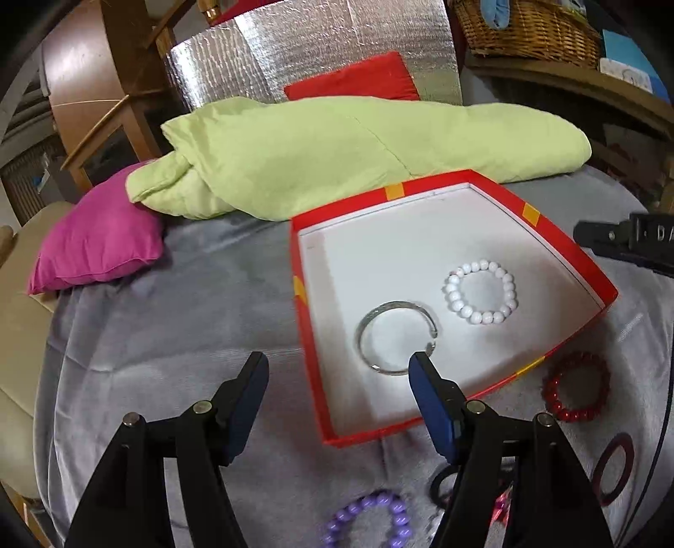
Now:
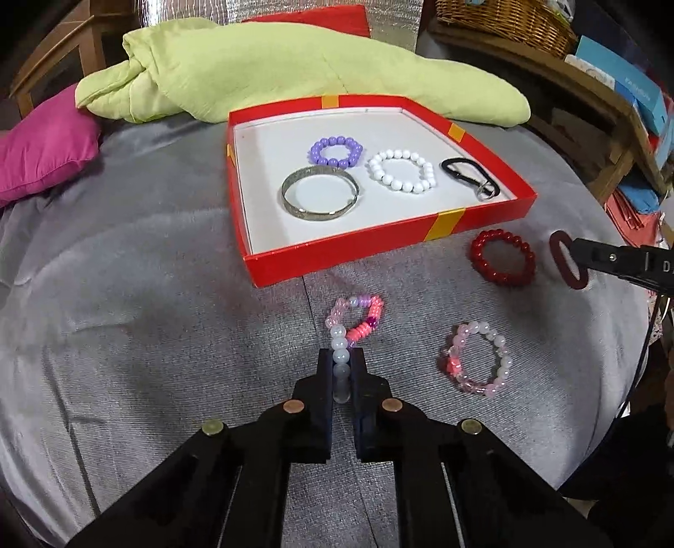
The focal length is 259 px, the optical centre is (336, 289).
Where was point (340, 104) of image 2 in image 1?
[406, 192]
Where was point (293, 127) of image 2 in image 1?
[361, 232]
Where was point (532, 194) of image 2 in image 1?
[615, 293]
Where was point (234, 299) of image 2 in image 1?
[316, 459]
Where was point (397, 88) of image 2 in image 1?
[459, 159]
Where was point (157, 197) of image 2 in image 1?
[230, 323]
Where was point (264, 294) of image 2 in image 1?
[345, 457]
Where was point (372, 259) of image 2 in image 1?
hidden
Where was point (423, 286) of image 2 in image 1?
hidden
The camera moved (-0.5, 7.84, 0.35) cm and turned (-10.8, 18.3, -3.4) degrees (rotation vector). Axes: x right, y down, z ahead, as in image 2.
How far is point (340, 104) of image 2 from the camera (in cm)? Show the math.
Same point in image 1: (406, 192)
Lens distortion: too large to triangulate
Depth by eye ≈ 30.0 cm
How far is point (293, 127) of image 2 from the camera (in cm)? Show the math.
Same point in image 1: (361, 232)
Lens distortion: too large to triangulate
Depth by eye ≈ 27.4 cm
